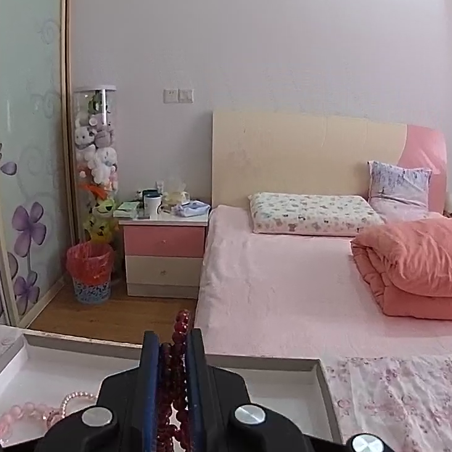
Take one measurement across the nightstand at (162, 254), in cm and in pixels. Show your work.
Actual size ≈ 46.6 cm
Endpoints: (160, 297), (164, 212)
Size in the image = √((164 - 160)² + (297 - 212)²) = 85 px
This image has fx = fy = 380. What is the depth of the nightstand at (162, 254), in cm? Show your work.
Depth = focal length · actual size / size in the image = 380 · 46.6 / 85 = 208.3 cm
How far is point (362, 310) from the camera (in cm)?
107.9
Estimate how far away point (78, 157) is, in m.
2.083
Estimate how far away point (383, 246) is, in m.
1.127
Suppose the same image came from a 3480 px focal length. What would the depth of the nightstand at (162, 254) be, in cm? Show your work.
Depth = focal length · actual size / size in the image = 3480 · 46.6 / 85 = 1907.9 cm
